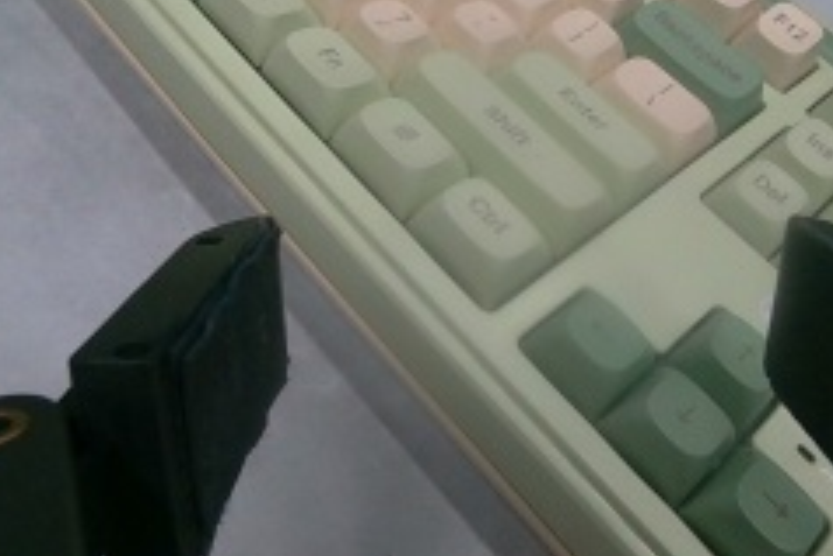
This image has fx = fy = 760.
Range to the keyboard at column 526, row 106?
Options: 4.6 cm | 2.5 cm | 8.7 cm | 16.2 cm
16.2 cm
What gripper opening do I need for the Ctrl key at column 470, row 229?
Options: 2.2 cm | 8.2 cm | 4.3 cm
2.2 cm
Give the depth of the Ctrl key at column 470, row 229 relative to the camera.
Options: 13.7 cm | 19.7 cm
13.7 cm
